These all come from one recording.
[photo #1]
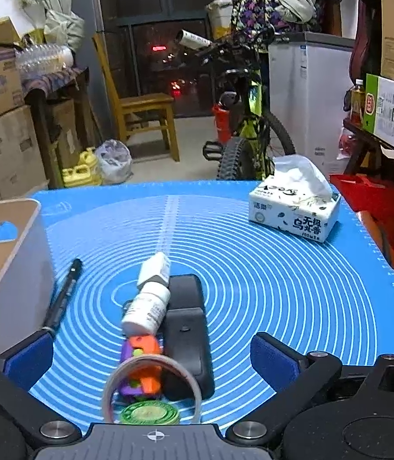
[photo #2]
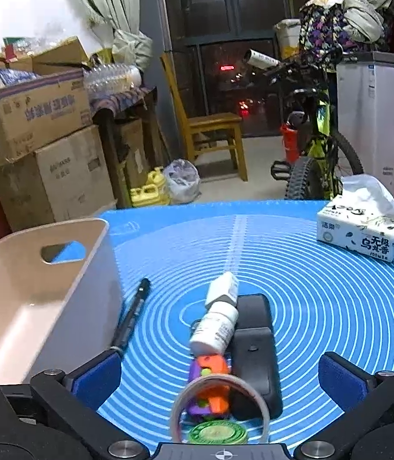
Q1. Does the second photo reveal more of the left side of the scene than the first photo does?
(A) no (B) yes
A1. B

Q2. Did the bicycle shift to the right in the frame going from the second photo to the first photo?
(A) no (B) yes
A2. A

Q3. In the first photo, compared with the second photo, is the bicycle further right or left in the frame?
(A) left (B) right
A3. A

